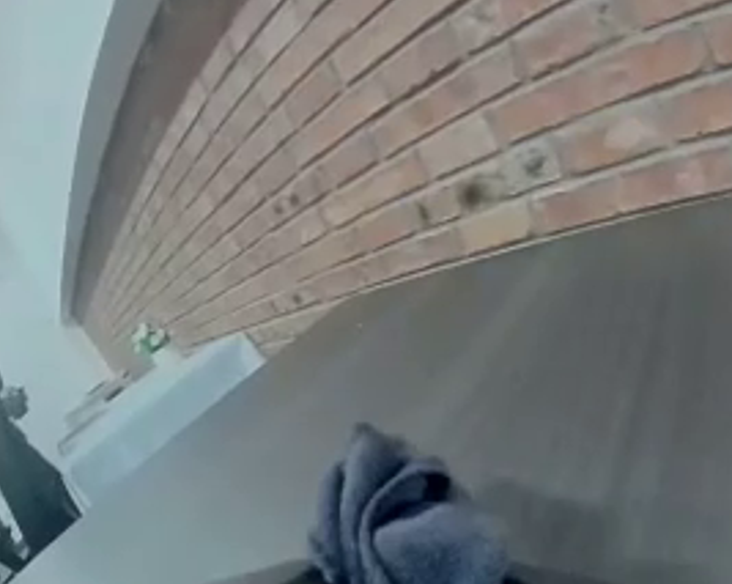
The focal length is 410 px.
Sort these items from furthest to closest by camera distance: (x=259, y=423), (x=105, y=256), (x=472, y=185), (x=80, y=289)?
(x=80, y=289) → (x=105, y=256) → (x=472, y=185) → (x=259, y=423)

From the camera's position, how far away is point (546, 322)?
12.07 inches

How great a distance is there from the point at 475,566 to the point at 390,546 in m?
0.020

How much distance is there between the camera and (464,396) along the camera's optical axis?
0.888ft

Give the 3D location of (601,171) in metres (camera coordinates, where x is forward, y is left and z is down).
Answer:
(0.425, -0.262, -0.144)

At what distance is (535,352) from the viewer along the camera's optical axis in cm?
27.4

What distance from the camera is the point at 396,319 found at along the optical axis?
520mm

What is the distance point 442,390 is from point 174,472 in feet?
1.092

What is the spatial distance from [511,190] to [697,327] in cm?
34.3

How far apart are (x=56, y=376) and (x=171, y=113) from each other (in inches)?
131.97

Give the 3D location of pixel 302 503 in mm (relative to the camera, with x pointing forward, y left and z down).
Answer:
(249, 44, 138)

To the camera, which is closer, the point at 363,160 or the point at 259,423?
the point at 259,423

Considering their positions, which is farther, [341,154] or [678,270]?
[341,154]

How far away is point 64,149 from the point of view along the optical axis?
3.568 ft

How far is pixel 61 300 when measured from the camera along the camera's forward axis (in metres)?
2.534

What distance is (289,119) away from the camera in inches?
27.46

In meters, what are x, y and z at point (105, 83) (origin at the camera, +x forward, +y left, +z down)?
(0.841, 0.588, -0.485)

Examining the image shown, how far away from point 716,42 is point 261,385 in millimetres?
659

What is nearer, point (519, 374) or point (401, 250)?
point (519, 374)

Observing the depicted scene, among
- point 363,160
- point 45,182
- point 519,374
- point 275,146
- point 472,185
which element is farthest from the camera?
point 45,182

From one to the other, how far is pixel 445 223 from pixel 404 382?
324mm

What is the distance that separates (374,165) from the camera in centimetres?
63.3

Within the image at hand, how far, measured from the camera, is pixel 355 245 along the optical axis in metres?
0.743
